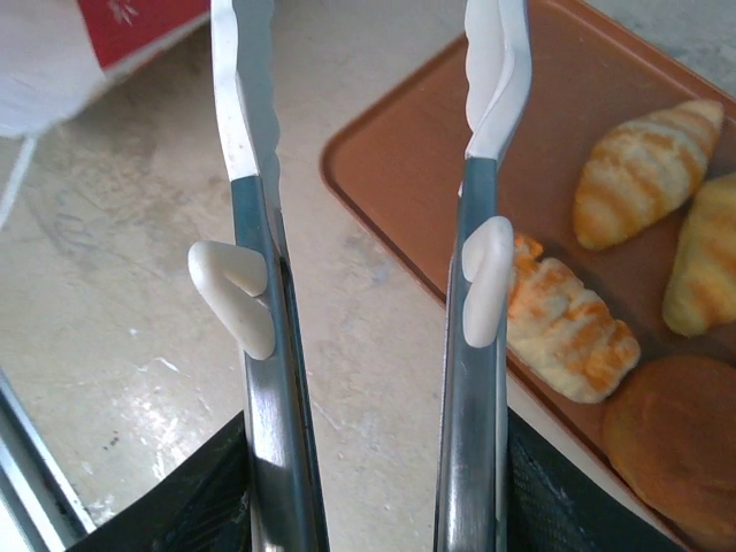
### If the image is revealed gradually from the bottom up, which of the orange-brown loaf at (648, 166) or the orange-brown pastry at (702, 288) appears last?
the orange-brown loaf

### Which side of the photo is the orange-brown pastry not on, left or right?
left

